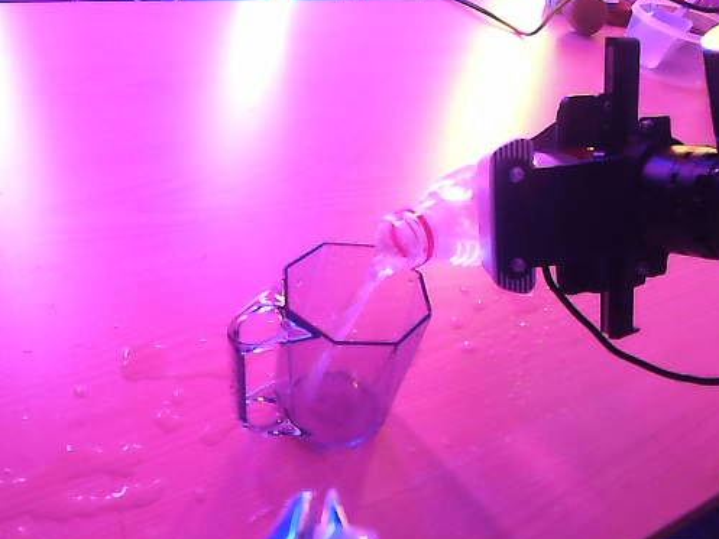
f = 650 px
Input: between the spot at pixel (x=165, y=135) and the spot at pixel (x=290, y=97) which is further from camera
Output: the spot at pixel (x=290, y=97)
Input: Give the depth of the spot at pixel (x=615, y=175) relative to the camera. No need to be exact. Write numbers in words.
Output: thirty-two centimetres
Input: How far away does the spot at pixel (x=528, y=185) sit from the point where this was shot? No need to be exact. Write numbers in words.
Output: thirty-two centimetres
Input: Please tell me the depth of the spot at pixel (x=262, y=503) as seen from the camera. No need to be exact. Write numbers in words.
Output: thirty-six centimetres
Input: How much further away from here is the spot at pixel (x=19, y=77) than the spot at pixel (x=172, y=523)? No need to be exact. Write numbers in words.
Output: thirty-two centimetres
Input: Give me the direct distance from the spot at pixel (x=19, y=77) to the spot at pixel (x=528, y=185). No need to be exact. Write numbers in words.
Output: fifty-six centimetres
